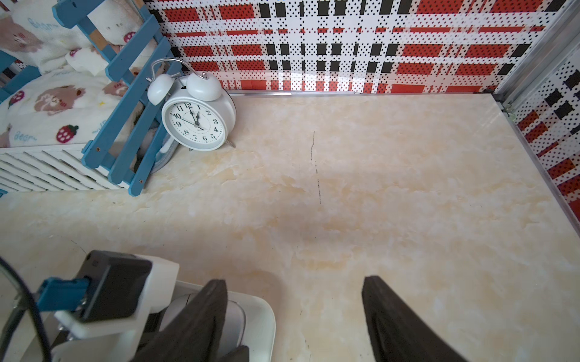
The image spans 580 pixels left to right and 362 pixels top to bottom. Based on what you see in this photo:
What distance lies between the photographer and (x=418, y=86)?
0.456 metres

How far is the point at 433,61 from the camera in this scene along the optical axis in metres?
0.413

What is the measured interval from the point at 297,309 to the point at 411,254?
0.558ft

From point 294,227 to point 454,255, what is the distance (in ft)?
0.727

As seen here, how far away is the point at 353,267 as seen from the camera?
27.8 cm

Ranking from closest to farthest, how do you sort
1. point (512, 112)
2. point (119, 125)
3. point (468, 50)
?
1. point (119, 125)
2. point (468, 50)
3. point (512, 112)

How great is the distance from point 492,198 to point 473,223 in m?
0.057

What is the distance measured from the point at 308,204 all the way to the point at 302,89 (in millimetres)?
296

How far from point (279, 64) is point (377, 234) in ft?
1.285

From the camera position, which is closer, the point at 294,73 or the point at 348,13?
the point at 348,13

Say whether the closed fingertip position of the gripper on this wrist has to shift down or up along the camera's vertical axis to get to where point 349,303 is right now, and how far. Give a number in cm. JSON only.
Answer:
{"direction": "down", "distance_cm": 9.7}

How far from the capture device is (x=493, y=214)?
0.299 metres

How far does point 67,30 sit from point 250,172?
40.0 centimetres

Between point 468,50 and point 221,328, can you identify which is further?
point 468,50

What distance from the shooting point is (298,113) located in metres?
0.438

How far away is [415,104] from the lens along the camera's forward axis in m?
0.424

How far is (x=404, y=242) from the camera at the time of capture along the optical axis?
290 mm

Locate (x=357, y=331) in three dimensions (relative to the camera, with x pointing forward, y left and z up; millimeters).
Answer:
(242, -80, -170)

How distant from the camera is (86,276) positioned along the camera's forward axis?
0.120 metres

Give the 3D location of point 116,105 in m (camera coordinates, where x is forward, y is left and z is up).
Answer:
(0.335, 0.289, 0.113)

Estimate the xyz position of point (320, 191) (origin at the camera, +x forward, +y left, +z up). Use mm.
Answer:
(340, -49, -21)

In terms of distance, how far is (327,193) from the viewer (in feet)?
1.106

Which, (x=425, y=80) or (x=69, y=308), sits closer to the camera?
(x=69, y=308)

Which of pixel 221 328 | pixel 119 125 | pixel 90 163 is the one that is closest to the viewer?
pixel 221 328

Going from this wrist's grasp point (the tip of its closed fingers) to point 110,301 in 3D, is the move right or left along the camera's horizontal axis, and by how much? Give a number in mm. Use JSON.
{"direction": "left", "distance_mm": 104}

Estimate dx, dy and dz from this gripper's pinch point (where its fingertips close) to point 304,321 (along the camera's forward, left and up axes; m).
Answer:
(0.156, -0.016, -0.114)

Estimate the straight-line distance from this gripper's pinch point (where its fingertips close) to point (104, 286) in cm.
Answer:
10.7
